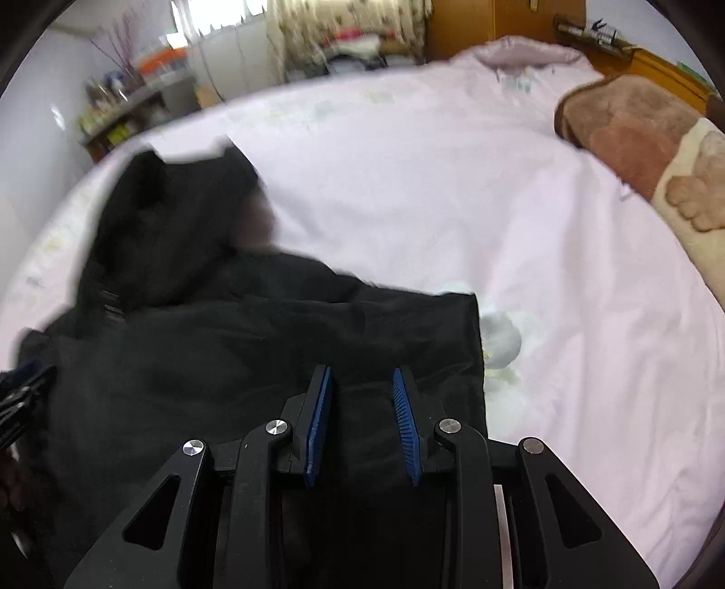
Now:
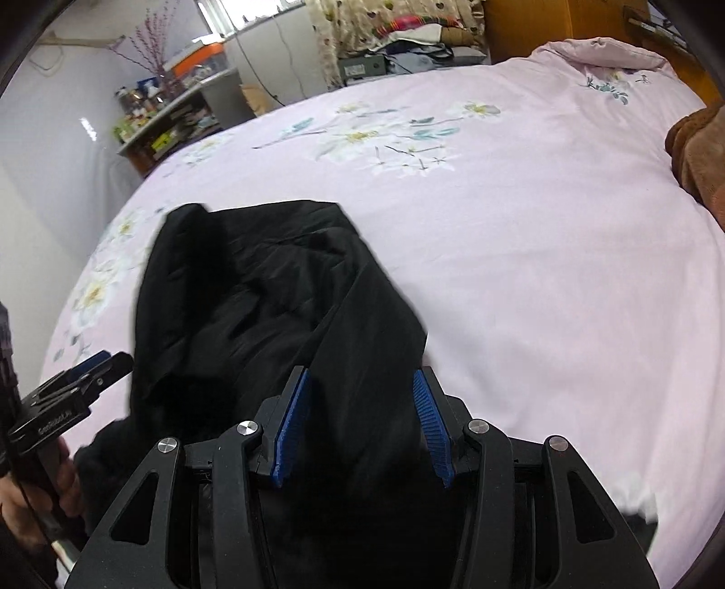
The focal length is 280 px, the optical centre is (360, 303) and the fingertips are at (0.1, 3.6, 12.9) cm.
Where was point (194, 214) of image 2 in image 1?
[147, 162]
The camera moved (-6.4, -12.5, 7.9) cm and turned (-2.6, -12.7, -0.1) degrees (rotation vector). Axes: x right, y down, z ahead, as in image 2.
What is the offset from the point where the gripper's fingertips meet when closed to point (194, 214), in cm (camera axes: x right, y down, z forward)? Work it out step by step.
In image 1: (147, 162)
Lens distortion: too large to triangulate
Depth by eye ~ 21.0 cm
Right of the camera ~ -15.0 cm
Down from the camera ~ -8.1 cm
From the fingertips = (right, down, depth) - fingertips = (-15.0, -8.1, 21.0) - (0.1, 3.6, 12.9) = (-15.1, -11.7, 8.1) cm
Between the fingers? no
